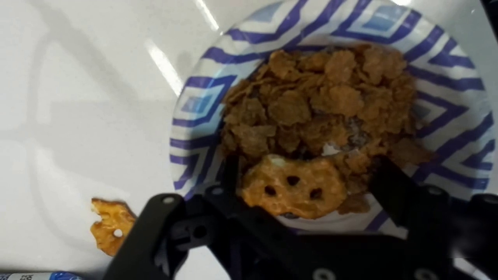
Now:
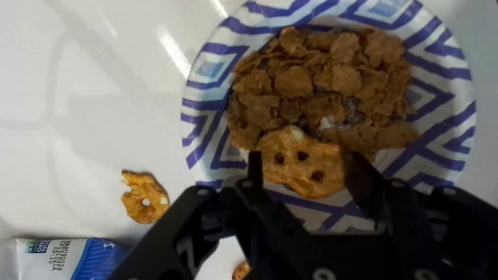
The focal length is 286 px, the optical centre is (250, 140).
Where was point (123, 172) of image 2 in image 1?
[93, 200]
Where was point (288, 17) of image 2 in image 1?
[276, 41]
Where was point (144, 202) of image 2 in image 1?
[115, 233]
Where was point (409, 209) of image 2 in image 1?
on the gripper
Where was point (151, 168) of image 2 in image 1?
[126, 197]
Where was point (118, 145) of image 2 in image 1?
[87, 170]
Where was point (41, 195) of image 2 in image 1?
[1, 223]
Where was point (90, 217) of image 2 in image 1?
[55, 248]
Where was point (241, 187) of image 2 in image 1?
on the gripper
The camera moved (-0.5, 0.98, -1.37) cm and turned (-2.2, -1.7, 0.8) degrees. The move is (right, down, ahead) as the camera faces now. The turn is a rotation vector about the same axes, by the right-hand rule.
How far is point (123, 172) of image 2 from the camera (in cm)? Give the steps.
Match in image 1: (93, 200)
Lens distortion: small
Without the rotation = (93, 200) rotated by (2.2, 1.7, -0.8) degrees = (106, 190)
Shift in y = 190 - 172 = 18 px
Pixels from centre = 190 - 140 = 50 px
Depth = (focal length * move down - pixels from centre * move ahead) / shift = (286 * 0.98 - 50 * (-1.37)) / 18 = (280.28 - (-68.5)) / 18 = 348.78 / 18 = 19.4 cm
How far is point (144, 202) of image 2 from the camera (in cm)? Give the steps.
Match in image 1: (115, 233)
Lens distortion: small
Without the rotation = (115, 233) rotated by (2.2, 1.7, -0.8) degrees = (128, 222)
Shift in y = 222 - 202 = 20 px
Pixels from centre = 222 - 140 = 82 px
Depth = (focal length * move down - pixels from centre * move ahead) / shift = (286 * 0.98 - 82 * (-1.37)) / 20 = (280.28 - (-112.34)) / 20 = 392.62 / 20 = 19.6 cm
